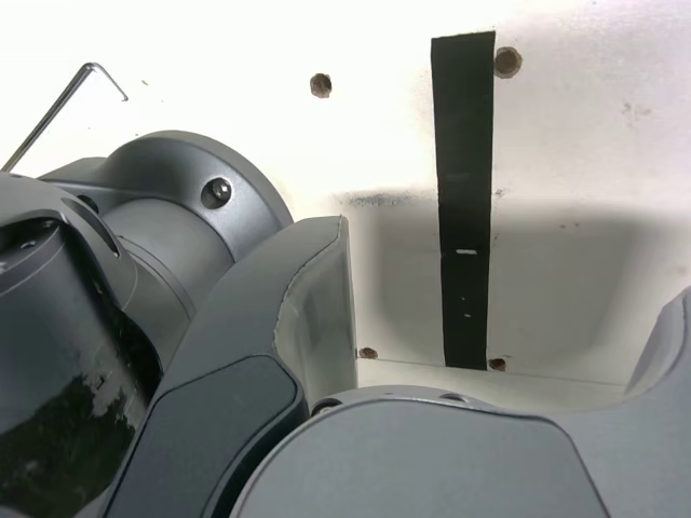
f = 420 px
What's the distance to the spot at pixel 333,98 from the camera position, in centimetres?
15.6 cm

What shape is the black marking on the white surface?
A long, narrow rectangle.

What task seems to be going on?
No clear task is under way; the robot arm is just positioned over a white board.

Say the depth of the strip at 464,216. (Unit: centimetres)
16.7 cm

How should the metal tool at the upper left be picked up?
Grip its long straight shaft.

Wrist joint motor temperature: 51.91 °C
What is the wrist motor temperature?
The wrist motor temperature is 51.91 °C.

